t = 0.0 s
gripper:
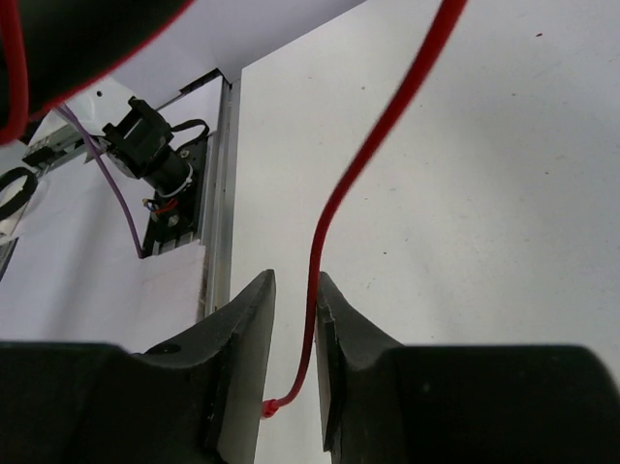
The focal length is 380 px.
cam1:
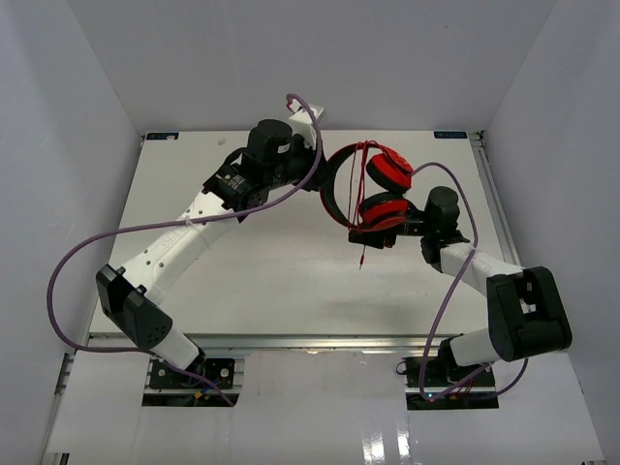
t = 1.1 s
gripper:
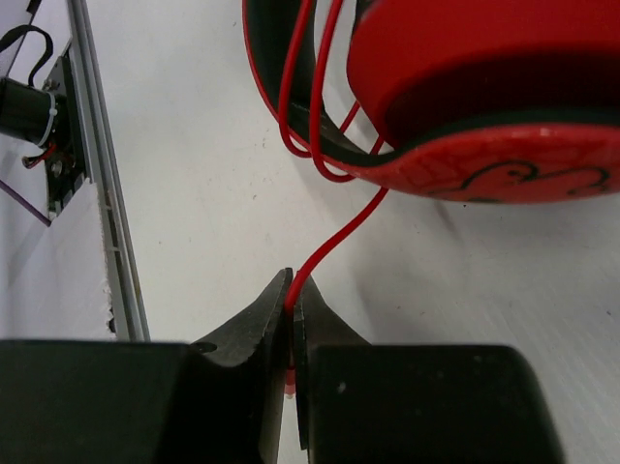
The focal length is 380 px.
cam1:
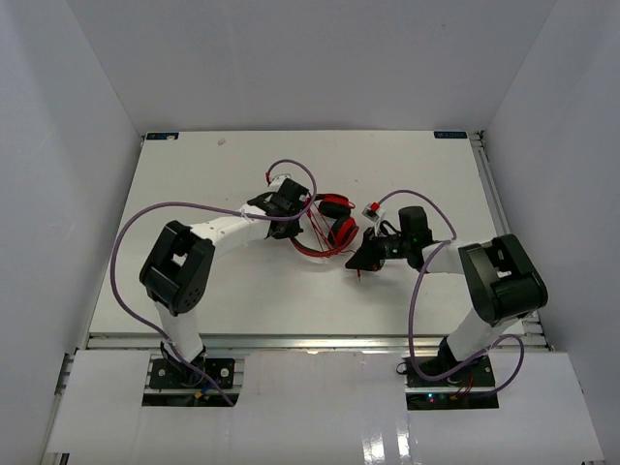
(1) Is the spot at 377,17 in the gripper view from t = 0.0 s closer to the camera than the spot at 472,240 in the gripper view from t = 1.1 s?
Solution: no
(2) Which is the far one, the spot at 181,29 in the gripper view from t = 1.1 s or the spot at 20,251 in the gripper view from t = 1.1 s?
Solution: the spot at 20,251 in the gripper view from t = 1.1 s
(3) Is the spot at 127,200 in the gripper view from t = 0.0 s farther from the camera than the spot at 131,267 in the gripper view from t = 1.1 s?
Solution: yes
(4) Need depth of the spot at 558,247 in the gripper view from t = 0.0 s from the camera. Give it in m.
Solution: 0.29 metres
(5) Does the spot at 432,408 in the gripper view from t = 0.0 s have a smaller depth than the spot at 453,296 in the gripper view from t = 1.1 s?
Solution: yes
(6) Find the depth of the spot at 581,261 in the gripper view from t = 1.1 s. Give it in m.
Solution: 0.12 metres
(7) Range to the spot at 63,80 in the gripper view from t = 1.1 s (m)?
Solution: 0.46 metres
